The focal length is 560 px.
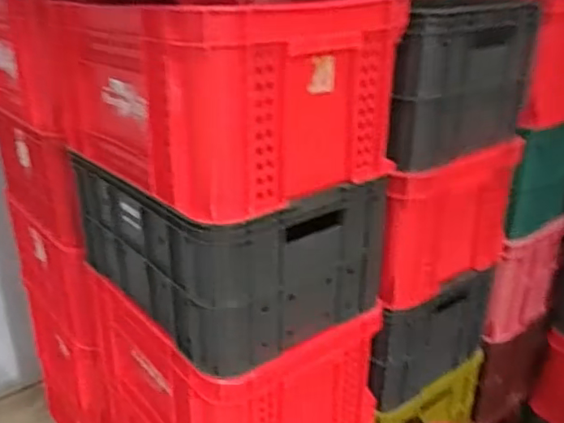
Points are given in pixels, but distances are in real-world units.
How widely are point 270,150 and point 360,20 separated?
0.20m

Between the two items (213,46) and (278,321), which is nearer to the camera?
(213,46)

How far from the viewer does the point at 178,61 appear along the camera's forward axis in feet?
2.08

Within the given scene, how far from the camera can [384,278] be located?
0.94m

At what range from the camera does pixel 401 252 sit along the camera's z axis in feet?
3.11

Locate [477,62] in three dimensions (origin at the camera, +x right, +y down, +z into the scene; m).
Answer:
(0.300, -0.229, 0.897)

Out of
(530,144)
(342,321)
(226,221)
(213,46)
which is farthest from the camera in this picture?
(530,144)

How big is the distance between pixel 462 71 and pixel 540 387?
35.73 inches

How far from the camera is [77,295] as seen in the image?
3.797 feet

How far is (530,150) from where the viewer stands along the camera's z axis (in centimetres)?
109.0

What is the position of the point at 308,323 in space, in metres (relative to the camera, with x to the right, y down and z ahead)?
(0.039, 0.166, 0.836)

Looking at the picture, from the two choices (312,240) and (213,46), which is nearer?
(213,46)

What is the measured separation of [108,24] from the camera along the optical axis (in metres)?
0.84

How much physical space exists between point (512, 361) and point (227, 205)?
95.9 cm

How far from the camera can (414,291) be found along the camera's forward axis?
3.270ft

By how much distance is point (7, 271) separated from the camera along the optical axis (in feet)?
6.66

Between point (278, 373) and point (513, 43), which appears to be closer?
point (278, 373)

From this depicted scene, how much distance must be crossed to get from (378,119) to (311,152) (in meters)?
0.13

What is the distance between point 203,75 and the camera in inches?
24.93

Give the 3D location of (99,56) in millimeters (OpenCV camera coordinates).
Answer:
(-284, -241, 852)

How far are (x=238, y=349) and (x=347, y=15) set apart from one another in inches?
17.86

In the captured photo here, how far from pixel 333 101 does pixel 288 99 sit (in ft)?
0.29

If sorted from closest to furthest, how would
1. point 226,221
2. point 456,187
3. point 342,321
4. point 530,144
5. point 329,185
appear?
point 226,221 → point 329,185 → point 342,321 → point 456,187 → point 530,144
